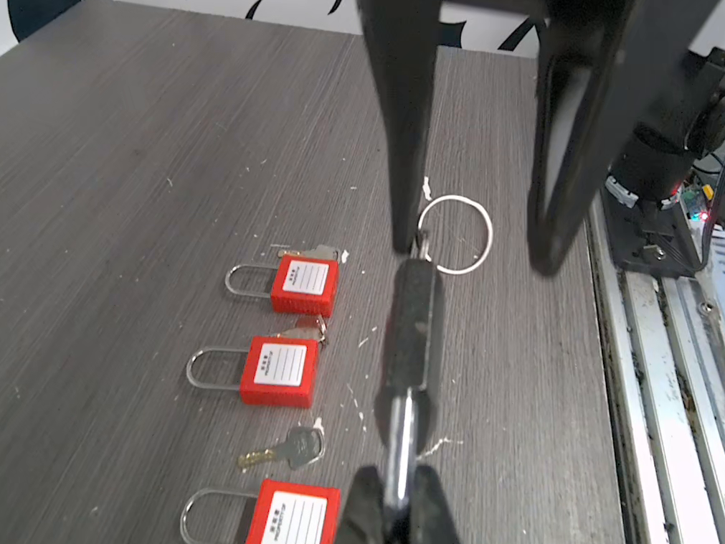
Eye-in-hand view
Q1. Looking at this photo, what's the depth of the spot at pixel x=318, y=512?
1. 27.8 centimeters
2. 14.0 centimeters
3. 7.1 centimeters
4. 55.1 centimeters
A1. 1

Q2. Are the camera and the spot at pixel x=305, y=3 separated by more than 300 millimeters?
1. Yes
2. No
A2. 1

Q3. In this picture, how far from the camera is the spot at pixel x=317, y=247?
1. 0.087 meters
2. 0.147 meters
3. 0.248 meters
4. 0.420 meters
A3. 4

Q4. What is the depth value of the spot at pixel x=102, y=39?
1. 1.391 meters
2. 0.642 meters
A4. 2

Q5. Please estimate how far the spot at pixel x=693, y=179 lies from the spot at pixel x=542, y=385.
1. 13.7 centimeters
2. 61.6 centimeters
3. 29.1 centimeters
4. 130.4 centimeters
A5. 3

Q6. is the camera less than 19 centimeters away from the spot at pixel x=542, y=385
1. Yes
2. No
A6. 2

